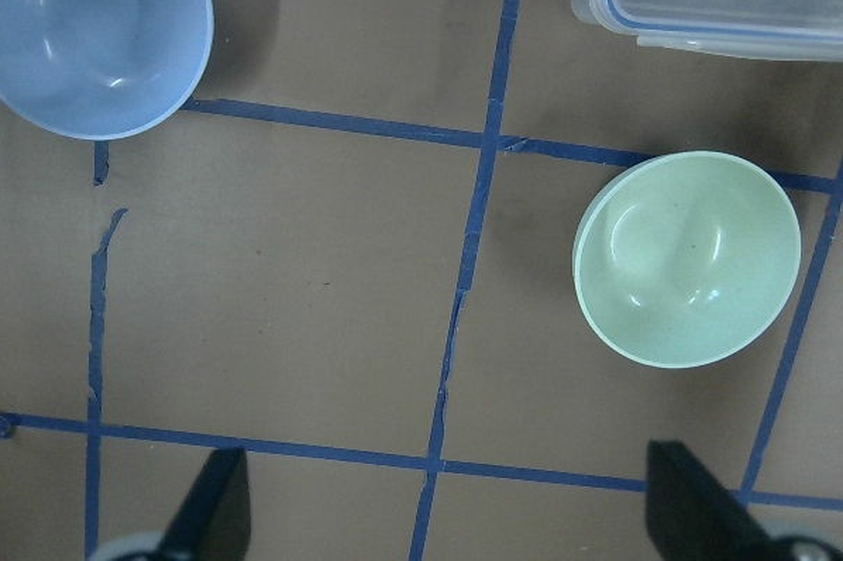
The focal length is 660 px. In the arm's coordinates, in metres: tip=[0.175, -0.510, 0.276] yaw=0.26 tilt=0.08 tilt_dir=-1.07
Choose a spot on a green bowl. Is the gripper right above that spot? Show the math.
Green bowl: at (688, 244)
Spot straight below the gripper: (405, 231)
Offset right in the picture ≈ 0.189 m
Offset up in the picture ≈ -0.014 m
Picture right, in the arm's axes = (cos(yaw), sin(yaw)) = (cos(0.26), sin(0.26)) = (0.966, 0.257)
Picture up, in the arm's axes = (-sin(yaw), cos(yaw)) = (-0.257, 0.966)
Move = offset right × picture right + offset up × picture up = 0.189 × (0.966, 0.257) + (-0.014) × (-0.257, 0.966) = (0.186, 0.035) m
New position = tip + move = (0.175, -0.510) + (0.186, 0.035) = (0.361, -0.475) m
Length of the move = √(0.186² + 0.035²) = 0.189 m
Lined up (within 0.02 m)? 0.189 ≥ 0.02, so no
